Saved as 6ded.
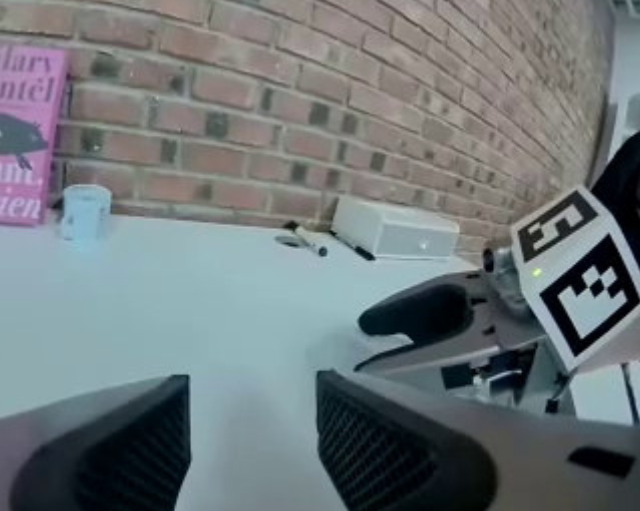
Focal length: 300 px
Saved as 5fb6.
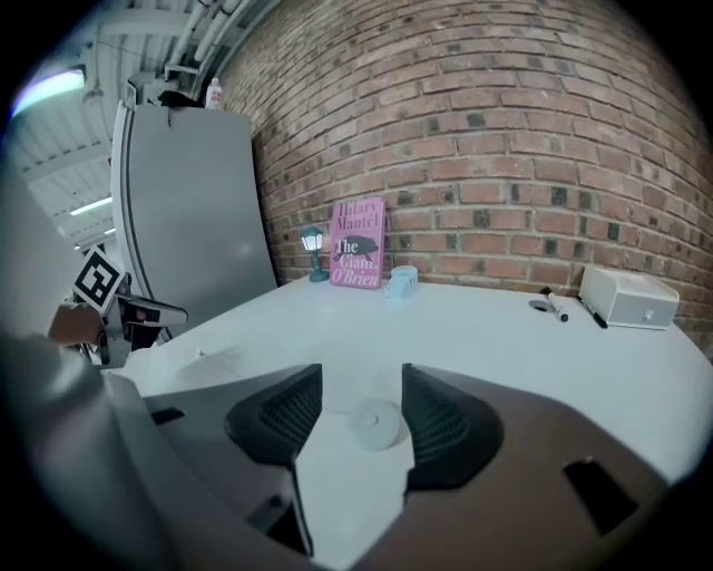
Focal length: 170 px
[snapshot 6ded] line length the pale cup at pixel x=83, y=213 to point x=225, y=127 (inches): 10.3
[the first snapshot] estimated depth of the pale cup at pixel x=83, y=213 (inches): 11.7
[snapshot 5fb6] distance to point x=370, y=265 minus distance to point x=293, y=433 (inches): 14.5
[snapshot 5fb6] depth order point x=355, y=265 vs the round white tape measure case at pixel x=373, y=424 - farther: point x=355, y=265
